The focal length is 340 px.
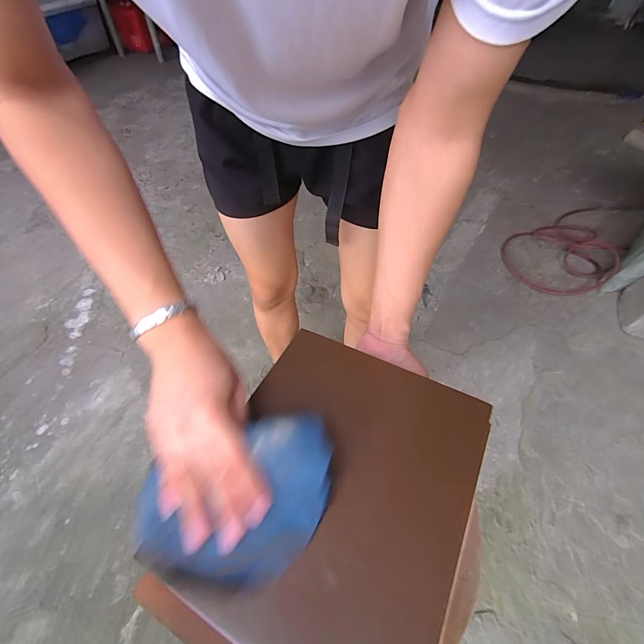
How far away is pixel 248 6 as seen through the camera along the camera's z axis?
233 millimetres

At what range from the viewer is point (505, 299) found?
50.07 inches

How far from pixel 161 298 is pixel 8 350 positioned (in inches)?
49.86

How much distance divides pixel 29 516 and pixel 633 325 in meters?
1.854

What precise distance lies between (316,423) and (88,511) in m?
0.914

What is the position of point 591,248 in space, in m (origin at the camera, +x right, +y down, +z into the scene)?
(1.080, -0.295, 1.361)

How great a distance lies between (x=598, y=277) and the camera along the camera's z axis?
1.304 metres

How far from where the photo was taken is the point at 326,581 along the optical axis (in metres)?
0.246

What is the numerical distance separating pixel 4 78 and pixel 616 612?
1.287m

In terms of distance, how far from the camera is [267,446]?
26.6cm

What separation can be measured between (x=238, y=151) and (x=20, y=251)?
155.9cm

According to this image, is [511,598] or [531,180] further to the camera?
[531,180]

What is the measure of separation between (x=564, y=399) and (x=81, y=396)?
1.490 meters

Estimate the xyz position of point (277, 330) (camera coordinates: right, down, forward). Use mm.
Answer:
(-105, 20, 797)

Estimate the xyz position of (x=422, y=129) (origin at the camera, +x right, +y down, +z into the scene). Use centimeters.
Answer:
(9.0, -17.3, 30.6)

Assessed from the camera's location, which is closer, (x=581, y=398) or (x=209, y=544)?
(x=209, y=544)

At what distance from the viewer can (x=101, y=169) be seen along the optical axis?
296mm

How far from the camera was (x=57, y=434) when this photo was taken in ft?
3.199

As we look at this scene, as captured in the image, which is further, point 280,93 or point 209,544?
point 280,93

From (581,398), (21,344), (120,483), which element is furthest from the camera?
(21,344)

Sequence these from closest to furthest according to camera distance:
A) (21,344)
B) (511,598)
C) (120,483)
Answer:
(511,598) < (120,483) < (21,344)

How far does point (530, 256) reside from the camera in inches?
55.82

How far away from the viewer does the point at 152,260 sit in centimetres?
30.6
